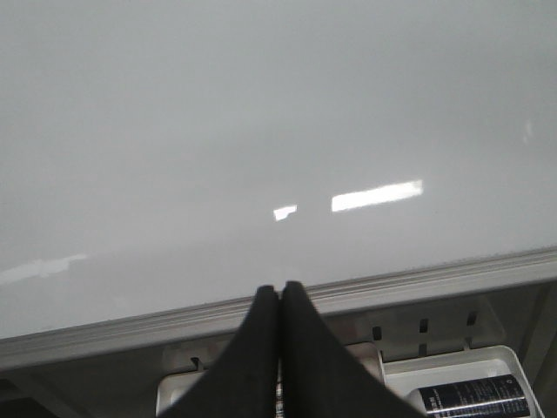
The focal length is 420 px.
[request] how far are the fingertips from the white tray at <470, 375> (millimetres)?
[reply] The white tray at <470, 375> sits 335 millimetres from the gripper's fingertips.
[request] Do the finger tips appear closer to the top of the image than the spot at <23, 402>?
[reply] Yes.
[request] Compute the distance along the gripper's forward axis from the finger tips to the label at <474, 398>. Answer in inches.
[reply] Ignoring sideways offset, the label at <474, 398> is ahead of the fingertips along the approach axis by 7.1 inches.
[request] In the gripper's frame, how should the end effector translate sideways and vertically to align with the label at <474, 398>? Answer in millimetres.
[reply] Aligning the claw with the label at <474, 398> in gripper coordinates takes 165 millimetres right and 214 millimetres down.
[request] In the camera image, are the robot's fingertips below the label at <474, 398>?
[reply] No.
